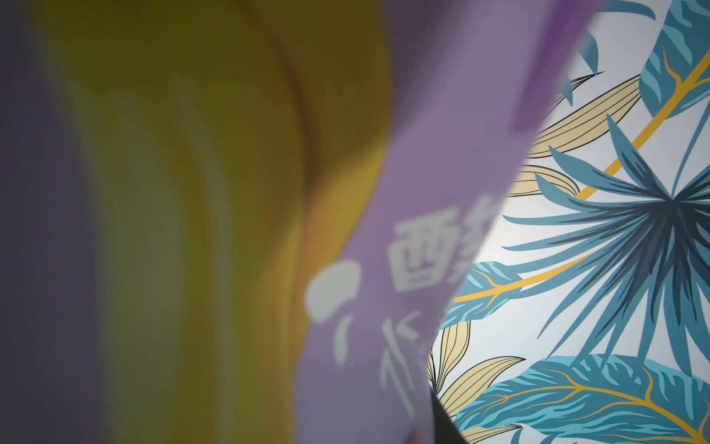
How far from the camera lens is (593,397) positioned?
0.493 metres

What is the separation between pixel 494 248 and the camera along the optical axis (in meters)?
0.485

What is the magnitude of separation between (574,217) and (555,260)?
7.9cm

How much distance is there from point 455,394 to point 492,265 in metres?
0.301

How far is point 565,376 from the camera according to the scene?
0.498 m

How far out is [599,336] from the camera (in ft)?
1.532

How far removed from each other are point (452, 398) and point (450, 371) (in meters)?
0.066

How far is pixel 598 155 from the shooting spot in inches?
16.17

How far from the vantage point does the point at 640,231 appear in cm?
41.7

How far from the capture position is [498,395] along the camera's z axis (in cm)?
54.3

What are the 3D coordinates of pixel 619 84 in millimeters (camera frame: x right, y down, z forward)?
(419, -193, 385)

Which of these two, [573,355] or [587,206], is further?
[573,355]

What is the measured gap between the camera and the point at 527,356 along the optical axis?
509mm

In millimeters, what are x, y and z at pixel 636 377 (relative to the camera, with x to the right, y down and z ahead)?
(538, 277, 465)

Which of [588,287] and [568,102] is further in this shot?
[588,287]

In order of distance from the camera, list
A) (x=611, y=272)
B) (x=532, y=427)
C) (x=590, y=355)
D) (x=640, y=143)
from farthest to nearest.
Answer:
(x=532, y=427) > (x=590, y=355) > (x=611, y=272) > (x=640, y=143)

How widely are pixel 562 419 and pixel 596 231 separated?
37.9cm
